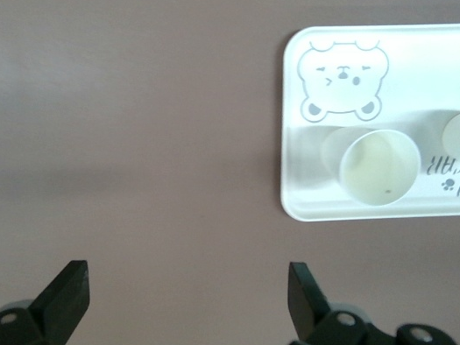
> is the cup left of my fingertips?
No.
> Which way does the tray located at <412, 77> need to move, left or right, to be horizontally centred in the photo?
Left.
> As seen in this image, should the gripper go down or up to line up with the tray located at <412, 77>?
Up.
> To get the tray located at <412, 77> onto the cup, is the required image direction down or up?
Down.
